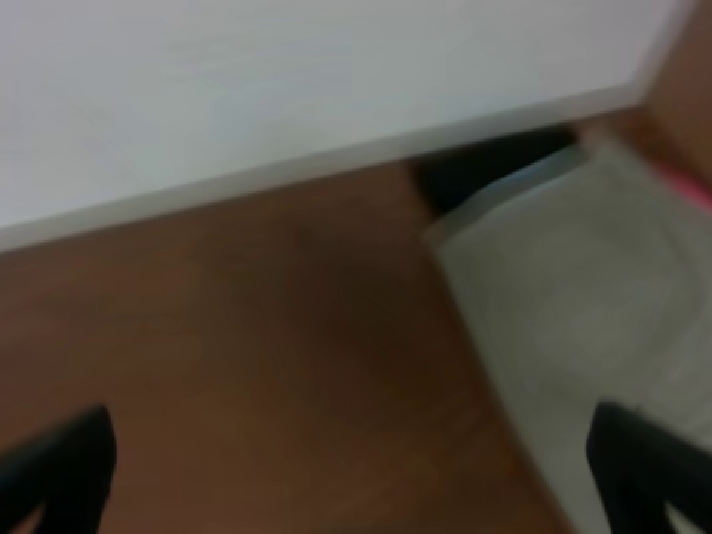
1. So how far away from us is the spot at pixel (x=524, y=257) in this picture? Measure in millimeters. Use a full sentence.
Seen from the camera, the spot at pixel (x=524, y=257) lies at a depth of 440 mm.
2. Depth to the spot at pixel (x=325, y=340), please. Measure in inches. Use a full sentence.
Looking through the camera, the spot at pixel (x=325, y=340) is about 16.8 in away.
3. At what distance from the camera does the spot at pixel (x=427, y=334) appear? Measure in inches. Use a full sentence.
The spot at pixel (x=427, y=334) lies at roughly 16.8 in from the camera.
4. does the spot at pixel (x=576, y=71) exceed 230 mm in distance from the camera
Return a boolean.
True
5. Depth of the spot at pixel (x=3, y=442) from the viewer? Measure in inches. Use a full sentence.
The depth of the spot at pixel (x=3, y=442) is 14.9 in.
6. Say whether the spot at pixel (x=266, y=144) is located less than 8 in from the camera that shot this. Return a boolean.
False
